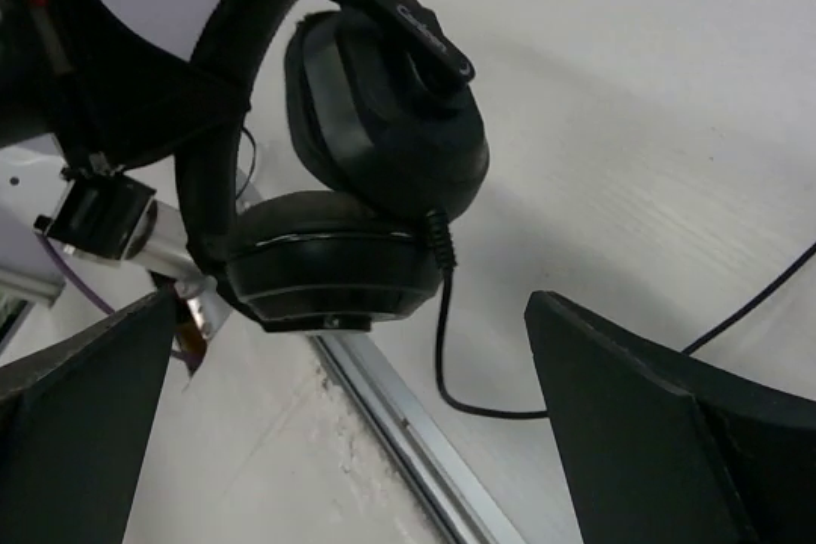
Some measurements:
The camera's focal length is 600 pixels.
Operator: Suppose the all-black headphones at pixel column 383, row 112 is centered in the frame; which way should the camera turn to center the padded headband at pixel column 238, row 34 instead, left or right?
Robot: left
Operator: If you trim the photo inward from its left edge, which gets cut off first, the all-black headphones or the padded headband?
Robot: the padded headband
